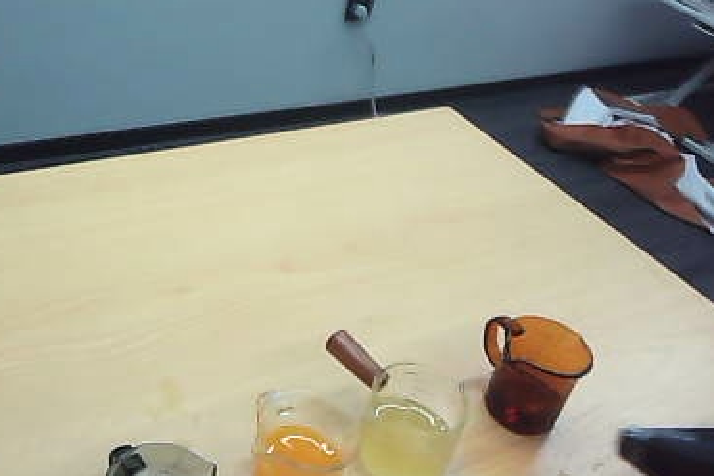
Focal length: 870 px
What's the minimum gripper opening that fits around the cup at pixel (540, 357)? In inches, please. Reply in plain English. Probably around 2.4 inches.
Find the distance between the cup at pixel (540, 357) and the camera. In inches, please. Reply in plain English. About 23.6 inches from the camera.
